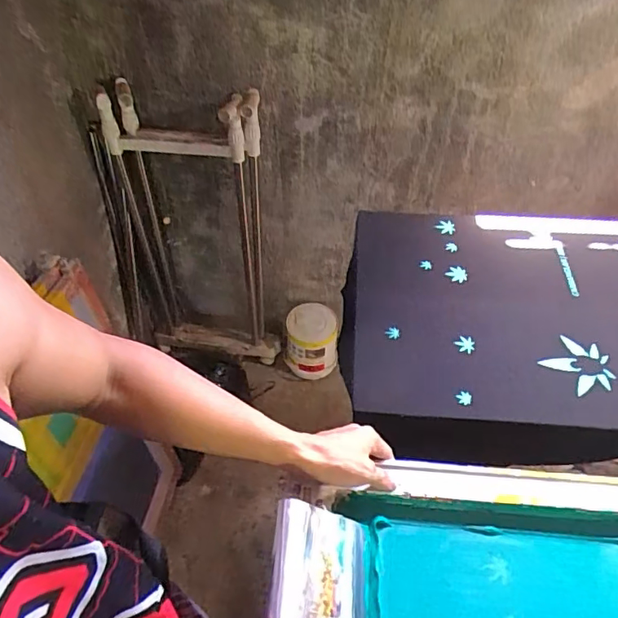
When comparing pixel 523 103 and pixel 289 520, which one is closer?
pixel 289 520

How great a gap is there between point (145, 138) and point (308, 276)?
26.05 inches

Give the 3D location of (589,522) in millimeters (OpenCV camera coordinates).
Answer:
(319, 243, 578)

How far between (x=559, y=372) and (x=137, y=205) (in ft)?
3.595

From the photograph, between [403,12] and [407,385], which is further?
[403,12]

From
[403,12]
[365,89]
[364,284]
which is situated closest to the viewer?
[364,284]

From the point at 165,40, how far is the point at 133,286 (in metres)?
0.688

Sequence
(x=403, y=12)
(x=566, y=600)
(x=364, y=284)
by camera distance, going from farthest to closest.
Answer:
1. (x=403, y=12)
2. (x=364, y=284)
3. (x=566, y=600)

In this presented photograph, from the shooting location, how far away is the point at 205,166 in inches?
49.84

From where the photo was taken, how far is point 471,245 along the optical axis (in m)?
0.897

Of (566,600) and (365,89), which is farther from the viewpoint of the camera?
(365,89)

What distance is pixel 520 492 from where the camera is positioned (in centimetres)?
57.3

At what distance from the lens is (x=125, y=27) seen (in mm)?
1080

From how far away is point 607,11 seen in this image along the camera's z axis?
3.519 ft

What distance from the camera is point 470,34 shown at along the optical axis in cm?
113.2

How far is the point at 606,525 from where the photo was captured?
0.576m

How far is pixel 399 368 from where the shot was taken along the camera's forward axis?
0.724 meters

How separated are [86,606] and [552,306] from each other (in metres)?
0.749

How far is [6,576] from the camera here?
263mm

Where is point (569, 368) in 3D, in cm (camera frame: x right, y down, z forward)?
(37.4, 8.5, 73.0)

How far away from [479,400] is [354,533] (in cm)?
26.4

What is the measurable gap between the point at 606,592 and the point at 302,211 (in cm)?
111.7

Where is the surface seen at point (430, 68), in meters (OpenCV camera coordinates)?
(0.268, -0.534, 1.125)
